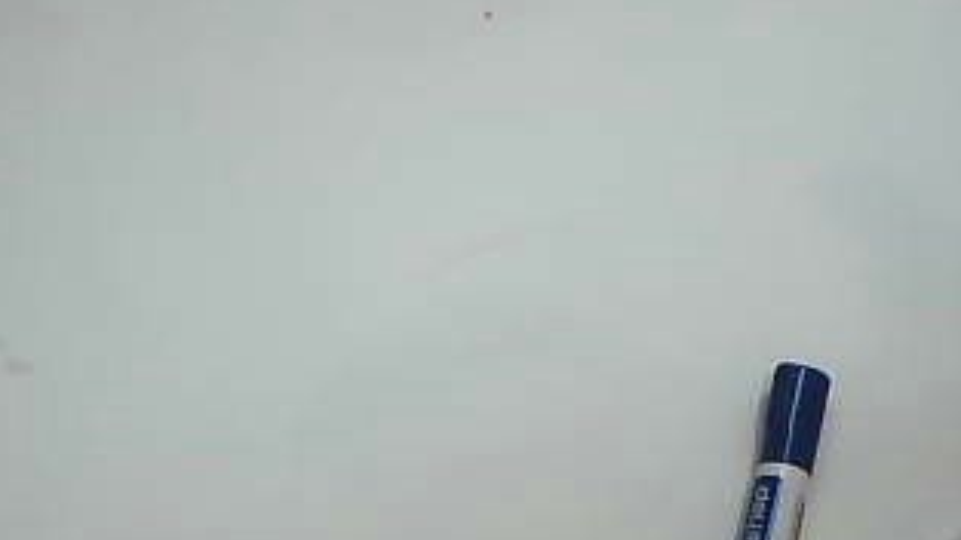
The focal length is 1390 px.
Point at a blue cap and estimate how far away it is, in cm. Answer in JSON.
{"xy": [799, 394], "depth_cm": 39.6}
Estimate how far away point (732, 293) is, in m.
0.426
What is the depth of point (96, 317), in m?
0.416
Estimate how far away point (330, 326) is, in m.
0.416
